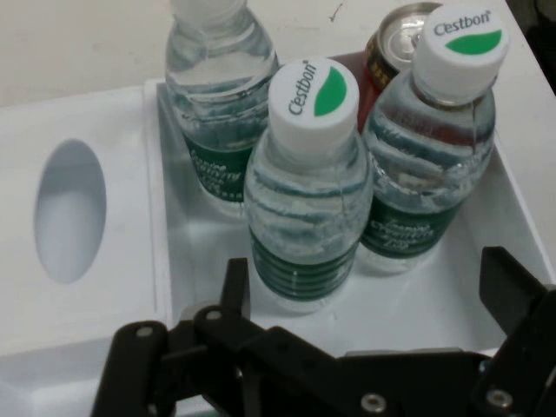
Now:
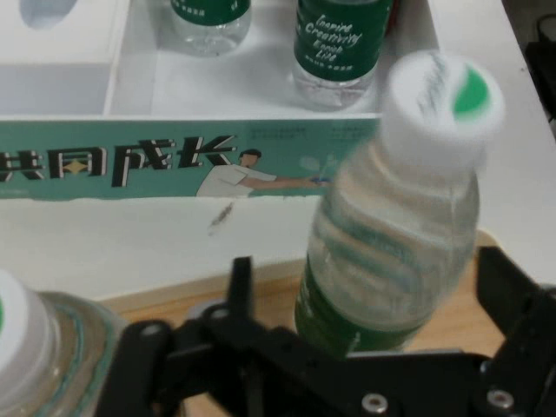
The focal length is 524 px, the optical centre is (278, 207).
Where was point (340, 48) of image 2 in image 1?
[414, 241]
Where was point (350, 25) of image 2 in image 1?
[427, 226]
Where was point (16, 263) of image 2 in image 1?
out of view
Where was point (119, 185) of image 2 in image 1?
out of view
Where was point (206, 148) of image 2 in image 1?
hidden
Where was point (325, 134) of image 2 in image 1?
hidden
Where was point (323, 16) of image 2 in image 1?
[394, 220]
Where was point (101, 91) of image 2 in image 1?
hidden
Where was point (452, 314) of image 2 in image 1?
out of view
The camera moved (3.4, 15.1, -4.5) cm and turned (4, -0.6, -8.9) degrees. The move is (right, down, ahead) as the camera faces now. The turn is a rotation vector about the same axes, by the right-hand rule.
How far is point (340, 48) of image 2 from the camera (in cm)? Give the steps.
In image 1: (414, 241)
Lens distortion: small
Corrected for the turn = (414, 241) rotated by (-4, 0.6, 8.9) degrees = (411, 299)
Disparity in y = 299 − 48 = 251 px
Pixels from centre = 299 − 207 = 92 px
Depth = (focal length × move down − pixels from centre × move ahead) ÷ disparity = (524 × 15.1 − 92 × (-4.5)) ÷ 251 = (7912.4 − (-414)) ÷ 251 = 8326.4 ÷ 251 = 33.2 cm
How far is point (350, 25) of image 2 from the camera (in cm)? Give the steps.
In image 1: (427, 226)
Lens distortion: small
Corrected for the turn = (427, 226) rotated by (-4, 0.6, 8.9) degrees = (426, 286)
Disparity in y = 286 − 25 = 261 px
Pixels from centre = 286 − 207 = 79 px
Depth = (focal length × move down − pixels from centre × move ahead) ÷ disparity = (524 × 15.1 − 79 × (-4.5)) ÷ 261 = (7912.4 − (-355.5)) ÷ 261 = 8267.9 ÷ 261 = 31.7 cm
